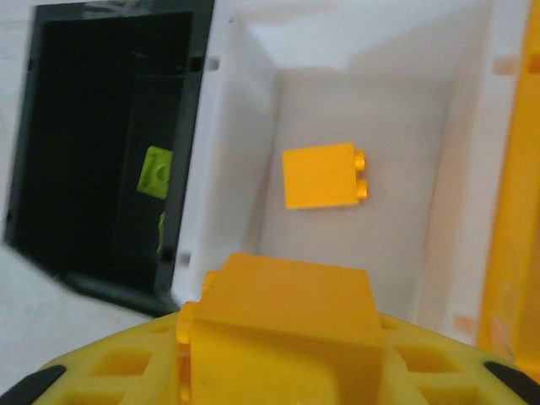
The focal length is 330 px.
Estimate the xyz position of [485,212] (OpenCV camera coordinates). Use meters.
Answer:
(0.074, 0.003, 0.111)

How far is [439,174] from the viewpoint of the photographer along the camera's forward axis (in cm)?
18.1

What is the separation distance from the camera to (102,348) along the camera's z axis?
7.0cm

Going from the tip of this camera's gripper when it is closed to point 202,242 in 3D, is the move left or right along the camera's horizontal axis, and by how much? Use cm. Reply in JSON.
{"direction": "left", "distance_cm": 3.0}

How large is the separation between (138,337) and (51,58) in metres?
0.20

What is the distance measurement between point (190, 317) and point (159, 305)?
142mm

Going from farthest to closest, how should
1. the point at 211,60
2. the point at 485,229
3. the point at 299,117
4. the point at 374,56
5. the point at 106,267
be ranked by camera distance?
1. the point at 106,267
2. the point at 299,117
3. the point at 374,56
4. the point at 211,60
5. the point at 485,229

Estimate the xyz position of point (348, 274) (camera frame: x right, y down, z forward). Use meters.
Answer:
(0.020, 0.018, 0.082)

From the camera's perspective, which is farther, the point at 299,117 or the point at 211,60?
the point at 299,117

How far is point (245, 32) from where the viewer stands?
0.513ft

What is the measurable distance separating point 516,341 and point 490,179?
5.3 centimetres

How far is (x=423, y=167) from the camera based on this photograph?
0.19 meters

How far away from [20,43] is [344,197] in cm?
34.3

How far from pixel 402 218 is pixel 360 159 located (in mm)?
48

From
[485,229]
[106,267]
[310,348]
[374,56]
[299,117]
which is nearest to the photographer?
[310,348]

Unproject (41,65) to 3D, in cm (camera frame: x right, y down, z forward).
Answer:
(-13.3, -8.2, 19.4)

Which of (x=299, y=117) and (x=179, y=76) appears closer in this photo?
(x=299, y=117)

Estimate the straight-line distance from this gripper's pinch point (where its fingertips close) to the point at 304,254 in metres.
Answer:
0.12

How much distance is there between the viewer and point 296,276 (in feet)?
0.26

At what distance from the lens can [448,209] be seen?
0.411 ft

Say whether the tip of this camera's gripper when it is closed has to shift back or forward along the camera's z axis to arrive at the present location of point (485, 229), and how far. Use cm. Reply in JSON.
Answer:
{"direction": "forward", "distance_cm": 1.8}

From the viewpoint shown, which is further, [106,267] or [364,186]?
[106,267]

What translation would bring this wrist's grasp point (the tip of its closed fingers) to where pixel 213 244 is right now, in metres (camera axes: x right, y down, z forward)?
(-0.027, -0.015, 0.070)

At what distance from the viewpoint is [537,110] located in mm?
107

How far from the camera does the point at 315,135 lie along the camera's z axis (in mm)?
209

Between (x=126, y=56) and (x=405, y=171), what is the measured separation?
7.65 inches

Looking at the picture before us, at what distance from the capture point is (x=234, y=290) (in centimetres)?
7.2
